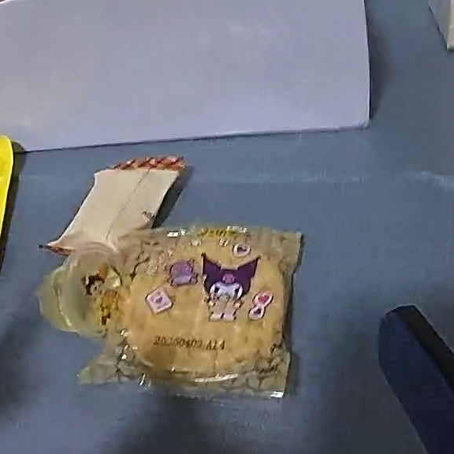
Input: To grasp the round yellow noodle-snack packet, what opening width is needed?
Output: ~2.9 inches
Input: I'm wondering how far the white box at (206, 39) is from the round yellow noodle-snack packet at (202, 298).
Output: ~5.7 inches
